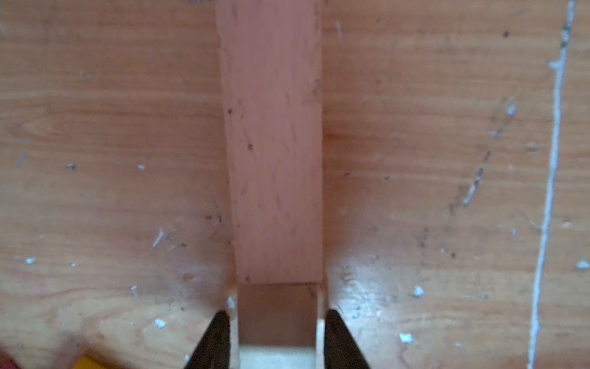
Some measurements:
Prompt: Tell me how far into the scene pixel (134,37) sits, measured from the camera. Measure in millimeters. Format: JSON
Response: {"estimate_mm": 74}

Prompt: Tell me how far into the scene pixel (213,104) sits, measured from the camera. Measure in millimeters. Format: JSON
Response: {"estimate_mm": 81}

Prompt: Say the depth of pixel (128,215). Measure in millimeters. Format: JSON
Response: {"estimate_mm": 90}

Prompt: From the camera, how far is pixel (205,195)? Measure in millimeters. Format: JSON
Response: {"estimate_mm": 89}

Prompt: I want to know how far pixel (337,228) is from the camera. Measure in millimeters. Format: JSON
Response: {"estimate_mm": 94}

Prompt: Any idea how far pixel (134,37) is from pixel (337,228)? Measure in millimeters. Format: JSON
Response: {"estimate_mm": 81}

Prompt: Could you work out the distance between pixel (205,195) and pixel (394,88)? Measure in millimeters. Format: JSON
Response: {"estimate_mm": 65}

